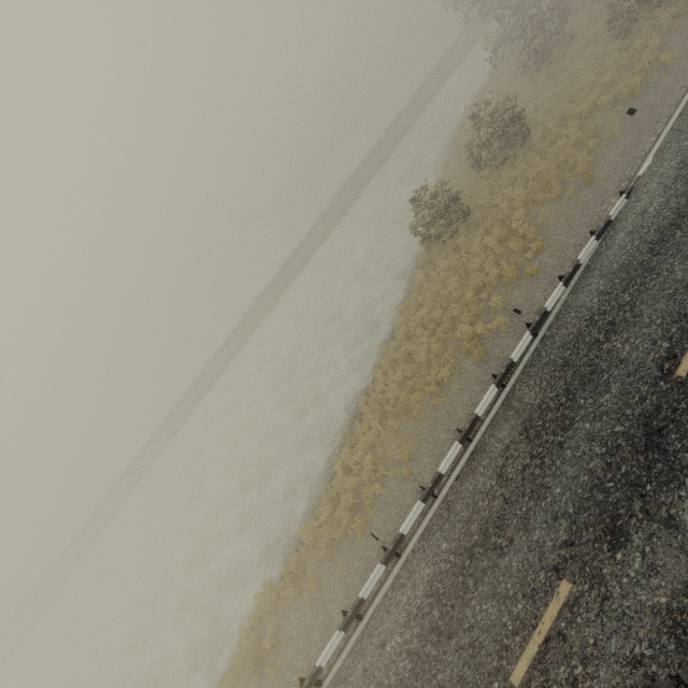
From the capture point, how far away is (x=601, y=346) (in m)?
9.38

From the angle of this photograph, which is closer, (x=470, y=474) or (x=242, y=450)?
(x=470, y=474)

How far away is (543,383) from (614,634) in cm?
565

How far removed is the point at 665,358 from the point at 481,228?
34.2ft

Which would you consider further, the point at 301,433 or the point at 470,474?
the point at 301,433

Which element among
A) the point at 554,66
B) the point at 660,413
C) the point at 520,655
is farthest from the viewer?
the point at 554,66

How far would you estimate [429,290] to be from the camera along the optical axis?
678 inches

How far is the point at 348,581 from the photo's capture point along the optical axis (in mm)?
11039

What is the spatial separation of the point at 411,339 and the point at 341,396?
4.85 meters

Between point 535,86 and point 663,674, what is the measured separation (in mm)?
26898

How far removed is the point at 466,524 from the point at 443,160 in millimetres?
25625

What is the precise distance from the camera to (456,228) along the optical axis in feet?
61.9

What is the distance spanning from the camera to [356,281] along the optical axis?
25.3m

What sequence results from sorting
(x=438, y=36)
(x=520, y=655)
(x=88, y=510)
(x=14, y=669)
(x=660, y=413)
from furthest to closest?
(x=438, y=36)
(x=88, y=510)
(x=14, y=669)
(x=660, y=413)
(x=520, y=655)

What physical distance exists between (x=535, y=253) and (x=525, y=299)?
2237 mm

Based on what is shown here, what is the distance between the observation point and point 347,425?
633 inches

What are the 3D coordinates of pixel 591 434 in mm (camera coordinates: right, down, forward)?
(5988, 2195, 8312)

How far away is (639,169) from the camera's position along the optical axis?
12.1 meters

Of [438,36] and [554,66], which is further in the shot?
[438,36]
